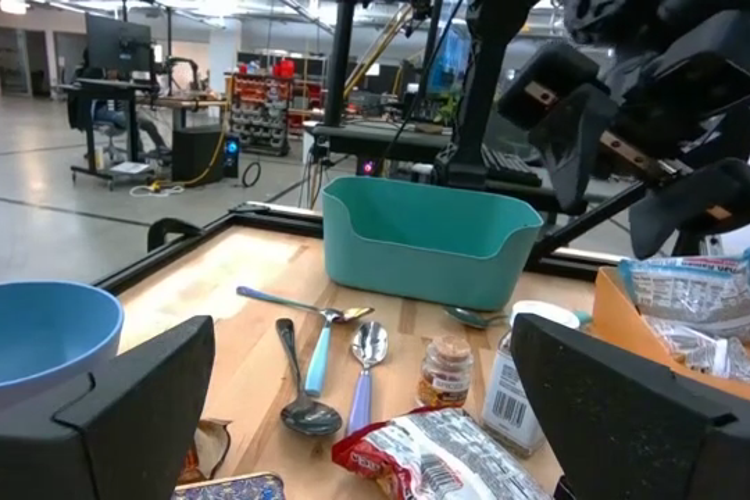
Centering the tool tip on the small spice jar seen at (445, 382) calls for a sideways translation of 8.7 cm to the right.
The small spice jar seen at (445, 382) lies ahead of the gripper tips, along the gripper axis, by 20.9 cm.
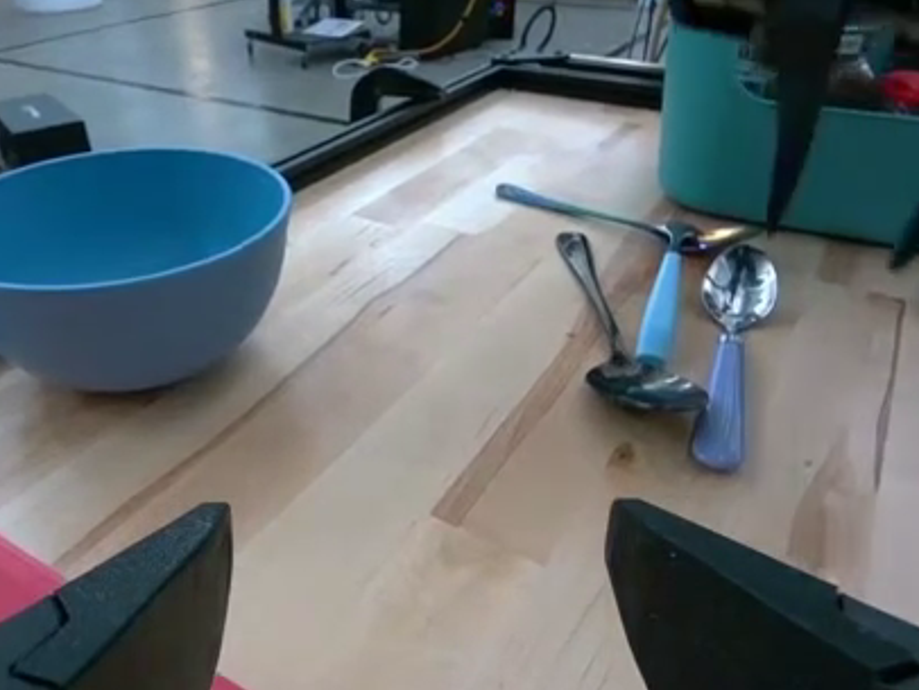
Centering the tool tip on the blue bowl seen at (107, 256) calls for a sideways translation of 13.8 cm to the left.
The blue bowl seen at (107, 256) lies ahead of the gripper tips, along the gripper axis, by 27.7 cm.
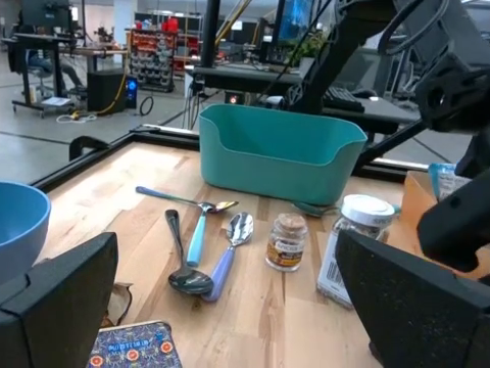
Centering the tool tip on the small spice jar seen at (287, 241) calls for a sideways translation of 8.6 cm to the right.
The small spice jar seen at (287, 241) lies ahead of the gripper tips, along the gripper axis, by 22.2 cm.
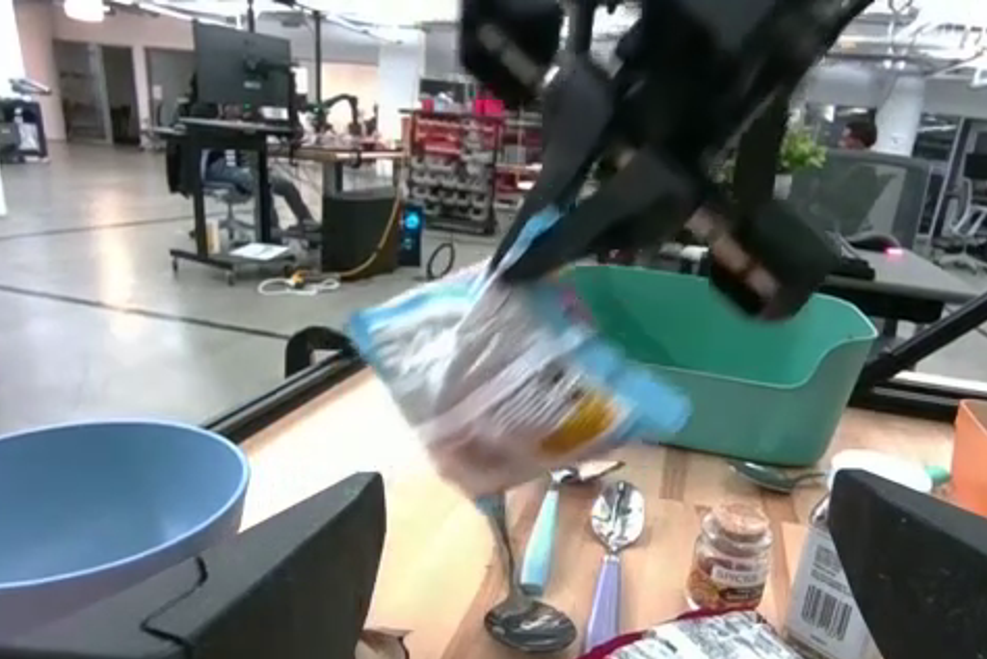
Centering the tool tip on the small spice jar seen at (730, 564) calls for a sideways translation of 8.6 cm to the right.
The small spice jar seen at (730, 564) lies ahead of the gripper tips, along the gripper axis, by 20.8 cm.
